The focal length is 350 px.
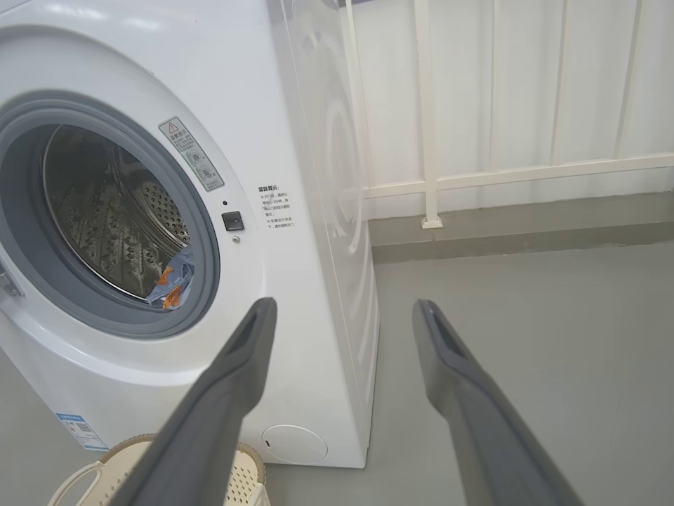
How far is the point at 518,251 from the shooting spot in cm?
115.1

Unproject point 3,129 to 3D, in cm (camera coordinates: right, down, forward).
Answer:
(-39.2, -14.6, 39.8)

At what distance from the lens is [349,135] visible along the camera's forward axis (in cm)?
64.2

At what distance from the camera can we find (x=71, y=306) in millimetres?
509

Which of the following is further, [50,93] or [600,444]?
[600,444]

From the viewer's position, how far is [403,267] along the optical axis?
121.3 cm

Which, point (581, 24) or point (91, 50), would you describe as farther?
point (581, 24)

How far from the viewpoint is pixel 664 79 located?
104.5 centimetres

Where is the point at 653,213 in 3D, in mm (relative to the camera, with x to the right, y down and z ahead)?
(1015, -128, 1098)

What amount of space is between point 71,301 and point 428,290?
86.7 cm

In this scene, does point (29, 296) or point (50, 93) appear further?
point (29, 296)

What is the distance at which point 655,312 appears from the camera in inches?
31.01

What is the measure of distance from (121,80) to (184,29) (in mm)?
99

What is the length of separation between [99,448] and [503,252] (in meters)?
1.23

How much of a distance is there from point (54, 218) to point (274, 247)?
1.362ft

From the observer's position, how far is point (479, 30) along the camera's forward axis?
3.568 ft

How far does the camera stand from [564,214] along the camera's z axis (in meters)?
1.20

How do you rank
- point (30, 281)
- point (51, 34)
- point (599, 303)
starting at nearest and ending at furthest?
point (51, 34)
point (30, 281)
point (599, 303)

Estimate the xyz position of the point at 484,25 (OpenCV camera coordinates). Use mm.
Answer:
(444, -684, 1080)

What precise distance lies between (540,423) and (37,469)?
101.2 cm

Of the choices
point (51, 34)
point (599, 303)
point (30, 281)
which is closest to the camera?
point (51, 34)

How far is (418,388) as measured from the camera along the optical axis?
70.4cm

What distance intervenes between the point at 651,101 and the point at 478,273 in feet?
2.48
